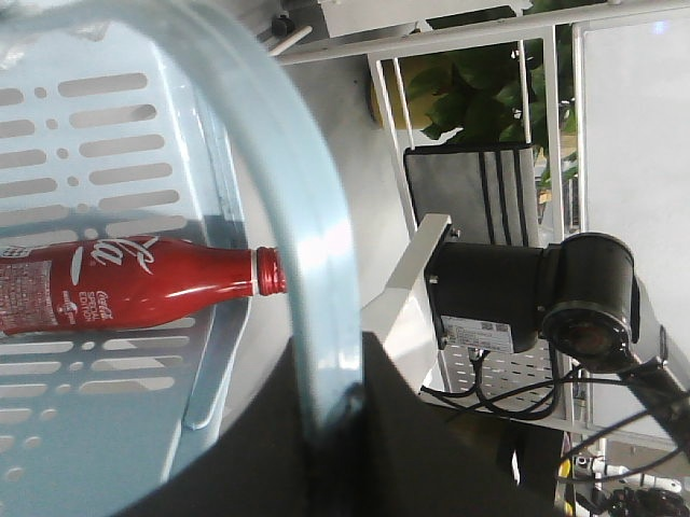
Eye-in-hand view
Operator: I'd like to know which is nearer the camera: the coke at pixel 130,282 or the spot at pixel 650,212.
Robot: Looks like the coke at pixel 130,282.
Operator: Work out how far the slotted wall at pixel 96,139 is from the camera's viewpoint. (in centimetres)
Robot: About 28.3 cm.
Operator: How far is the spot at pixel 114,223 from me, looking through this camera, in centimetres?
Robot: Around 30.9 cm.
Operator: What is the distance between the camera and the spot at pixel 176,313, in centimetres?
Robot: About 27.9 cm.
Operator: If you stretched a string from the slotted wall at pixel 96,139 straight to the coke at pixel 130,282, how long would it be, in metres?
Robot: About 0.079 m apart.
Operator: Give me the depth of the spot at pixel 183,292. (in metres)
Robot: Estimated at 0.277 m.
